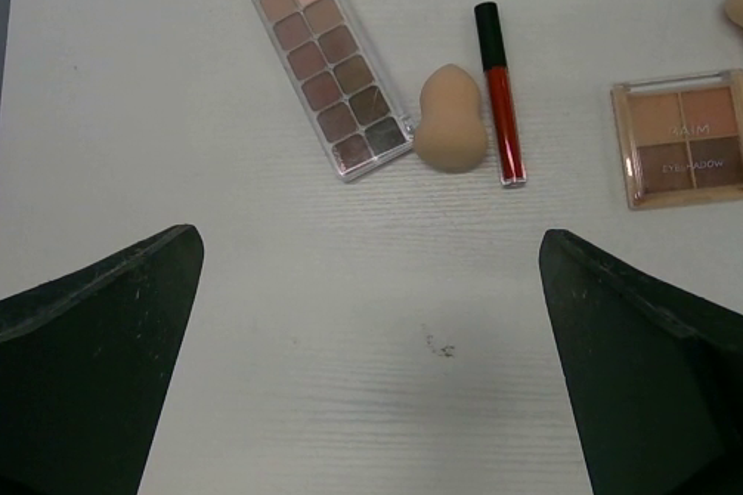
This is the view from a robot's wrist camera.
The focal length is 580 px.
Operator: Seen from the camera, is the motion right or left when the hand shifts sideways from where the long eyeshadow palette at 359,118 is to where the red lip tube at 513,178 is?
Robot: Right
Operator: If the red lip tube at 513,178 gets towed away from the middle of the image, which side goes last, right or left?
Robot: Left
